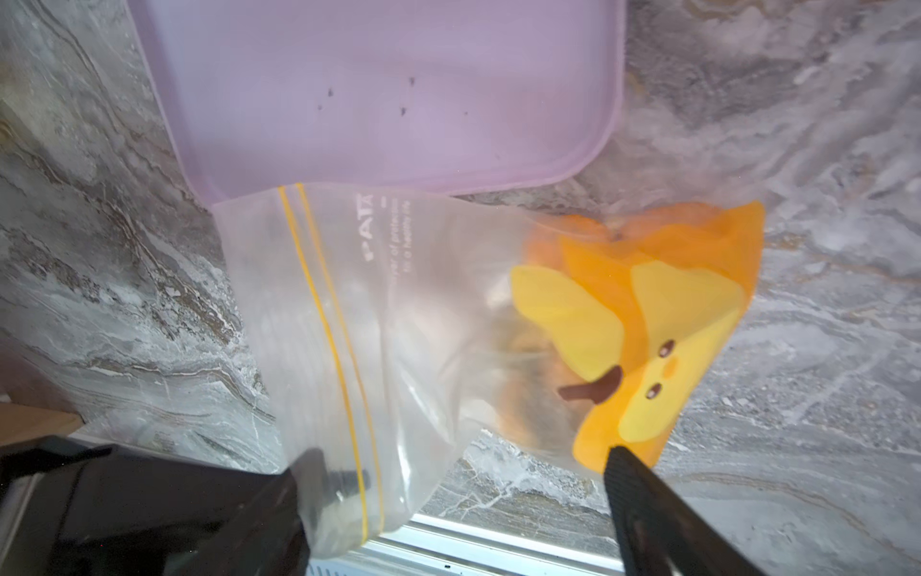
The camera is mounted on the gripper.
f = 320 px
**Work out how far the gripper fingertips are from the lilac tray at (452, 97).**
6.3 inches

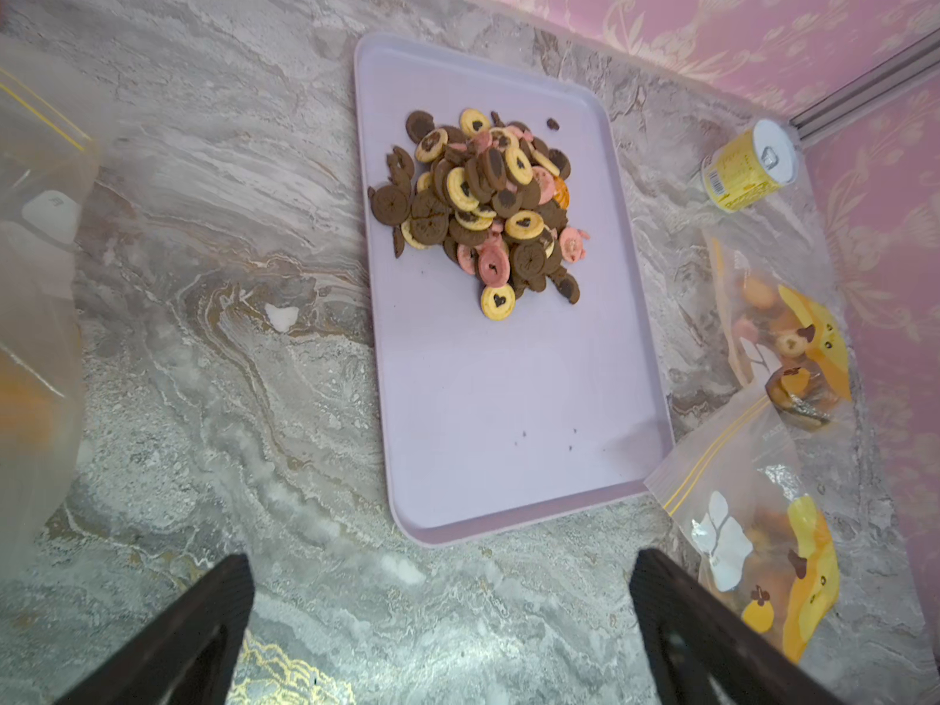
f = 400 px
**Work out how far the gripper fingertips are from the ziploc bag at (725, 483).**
13.7 inches

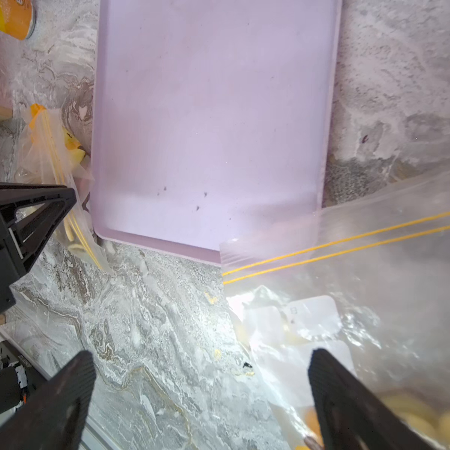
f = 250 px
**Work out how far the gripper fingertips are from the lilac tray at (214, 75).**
8.6 inches

